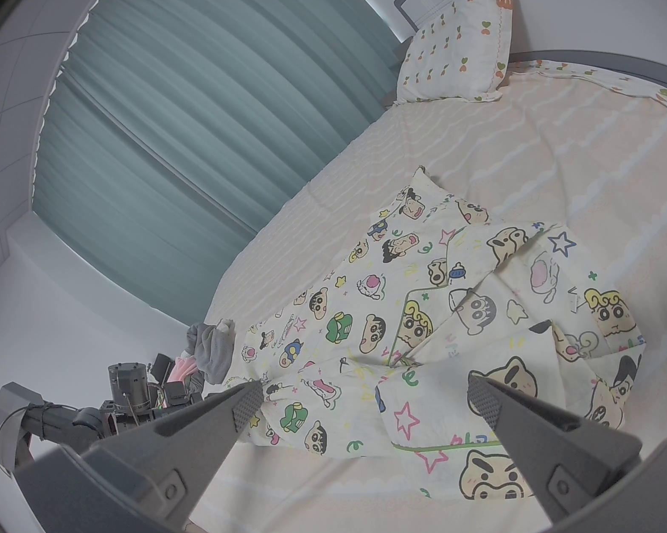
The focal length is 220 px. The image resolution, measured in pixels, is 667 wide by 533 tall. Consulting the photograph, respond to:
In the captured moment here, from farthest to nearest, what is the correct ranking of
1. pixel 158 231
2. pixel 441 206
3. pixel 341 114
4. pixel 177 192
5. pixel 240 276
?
pixel 158 231 → pixel 177 192 → pixel 341 114 → pixel 240 276 → pixel 441 206

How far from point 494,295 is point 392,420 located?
14.8 cm

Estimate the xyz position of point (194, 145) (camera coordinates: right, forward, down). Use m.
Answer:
(-0.979, 1.298, -0.838)

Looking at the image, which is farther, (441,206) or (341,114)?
(341,114)

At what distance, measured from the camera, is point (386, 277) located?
0.29 meters

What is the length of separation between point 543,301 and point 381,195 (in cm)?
38.5

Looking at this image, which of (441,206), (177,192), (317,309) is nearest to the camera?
(441,206)

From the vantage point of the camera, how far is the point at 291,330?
0.40 meters

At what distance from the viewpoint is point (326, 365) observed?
0.26 meters

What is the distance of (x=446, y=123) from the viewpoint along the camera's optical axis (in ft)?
1.48

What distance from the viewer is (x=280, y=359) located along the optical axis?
382mm

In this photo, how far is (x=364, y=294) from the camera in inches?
12.29

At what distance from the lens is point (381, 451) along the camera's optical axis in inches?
6.35

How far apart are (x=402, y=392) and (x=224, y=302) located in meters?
1.11

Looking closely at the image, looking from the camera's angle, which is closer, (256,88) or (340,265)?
(340,265)

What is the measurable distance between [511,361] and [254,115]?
1.65m

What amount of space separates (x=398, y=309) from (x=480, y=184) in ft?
0.70

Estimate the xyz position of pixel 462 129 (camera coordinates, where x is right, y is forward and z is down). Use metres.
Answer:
(0.271, 0.381, -0.302)

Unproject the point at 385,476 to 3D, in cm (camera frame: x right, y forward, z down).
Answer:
(4.3, 15.1, 19.7)

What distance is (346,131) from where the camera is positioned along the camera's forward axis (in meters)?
1.34

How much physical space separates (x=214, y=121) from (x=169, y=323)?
215.7 centimetres

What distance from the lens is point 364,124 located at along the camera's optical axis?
1.32m

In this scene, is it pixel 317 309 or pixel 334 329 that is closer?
pixel 334 329
